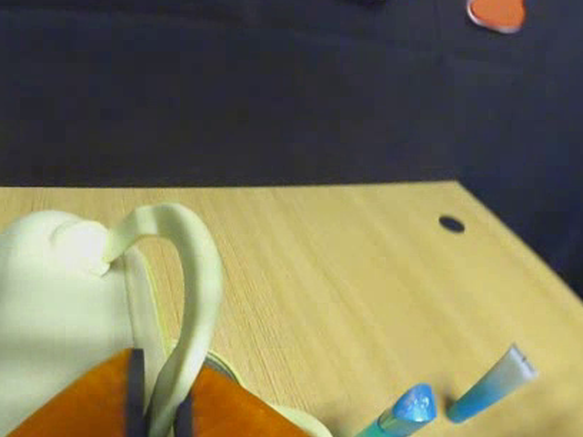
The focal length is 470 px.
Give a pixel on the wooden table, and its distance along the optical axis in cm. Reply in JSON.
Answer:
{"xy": [329, 283], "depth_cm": 64.3}

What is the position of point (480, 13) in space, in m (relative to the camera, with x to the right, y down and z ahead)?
(0.335, -0.350, 0.636)

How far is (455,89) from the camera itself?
746mm

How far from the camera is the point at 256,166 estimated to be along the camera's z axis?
715 mm

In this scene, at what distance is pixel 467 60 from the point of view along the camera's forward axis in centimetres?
70.7

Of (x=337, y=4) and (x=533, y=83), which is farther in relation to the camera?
(x=533, y=83)

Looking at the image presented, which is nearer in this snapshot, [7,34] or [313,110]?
[7,34]

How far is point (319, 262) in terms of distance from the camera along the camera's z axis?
0.67 m

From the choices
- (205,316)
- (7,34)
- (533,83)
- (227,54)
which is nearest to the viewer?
(205,316)

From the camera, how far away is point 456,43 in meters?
0.67

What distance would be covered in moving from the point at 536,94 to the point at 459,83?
272 mm

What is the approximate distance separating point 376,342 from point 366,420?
132 millimetres

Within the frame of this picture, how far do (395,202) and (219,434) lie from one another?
2.643 feet

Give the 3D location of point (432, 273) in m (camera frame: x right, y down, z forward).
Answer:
(0.232, 0.103, 0.719)

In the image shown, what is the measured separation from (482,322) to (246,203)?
0.44 meters

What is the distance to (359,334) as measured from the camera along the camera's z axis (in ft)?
1.89

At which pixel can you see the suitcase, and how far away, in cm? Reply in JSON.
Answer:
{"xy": [9, 353], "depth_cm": 12.3}

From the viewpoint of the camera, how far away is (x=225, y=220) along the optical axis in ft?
2.27

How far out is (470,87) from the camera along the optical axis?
29.90 inches
